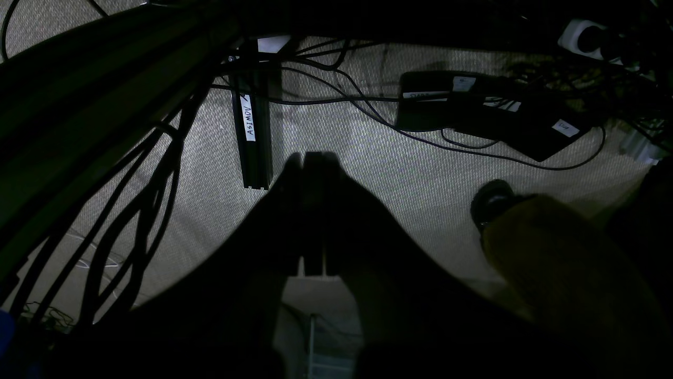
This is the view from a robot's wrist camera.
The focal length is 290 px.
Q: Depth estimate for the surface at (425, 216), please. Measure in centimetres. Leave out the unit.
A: 85
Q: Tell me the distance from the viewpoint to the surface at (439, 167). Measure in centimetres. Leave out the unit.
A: 73
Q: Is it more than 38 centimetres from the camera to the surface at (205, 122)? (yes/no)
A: Yes.
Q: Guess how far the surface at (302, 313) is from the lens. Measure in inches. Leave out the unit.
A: 50
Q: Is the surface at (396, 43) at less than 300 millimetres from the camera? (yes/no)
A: No.
